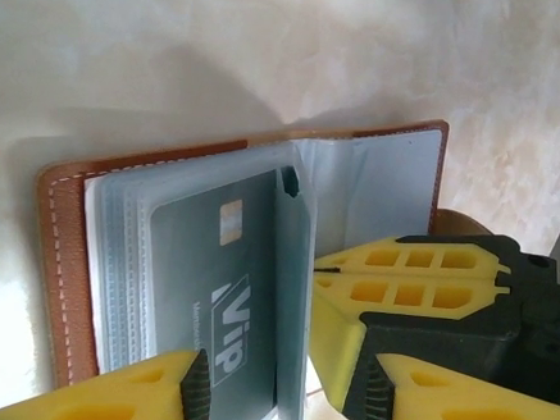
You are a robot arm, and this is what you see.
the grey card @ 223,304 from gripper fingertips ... 2.0 in.
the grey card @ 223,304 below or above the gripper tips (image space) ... Above.
